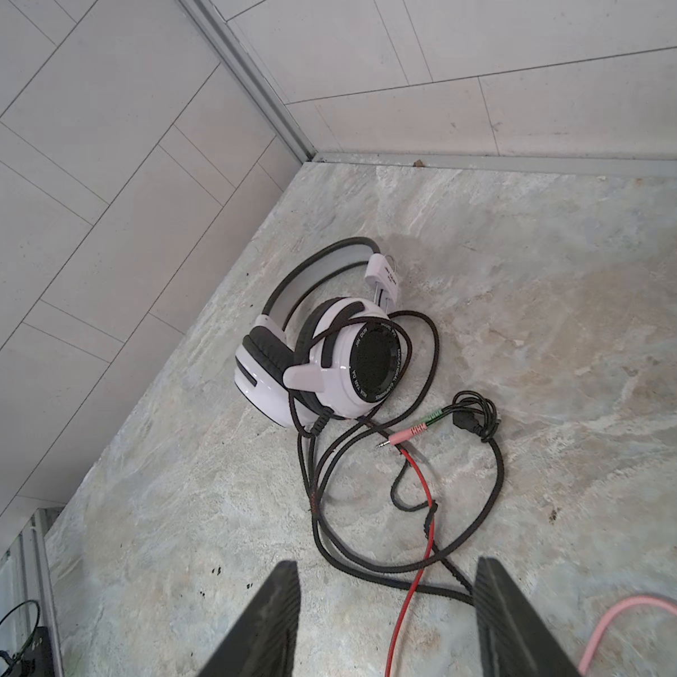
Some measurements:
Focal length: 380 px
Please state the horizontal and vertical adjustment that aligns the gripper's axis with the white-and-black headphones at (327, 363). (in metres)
left: 0.042 metres / down: 0.047 metres
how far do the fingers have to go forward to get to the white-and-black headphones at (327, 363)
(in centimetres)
20.6 centimetres
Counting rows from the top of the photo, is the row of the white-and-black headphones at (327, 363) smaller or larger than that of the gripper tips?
smaller
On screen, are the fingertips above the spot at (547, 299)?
no
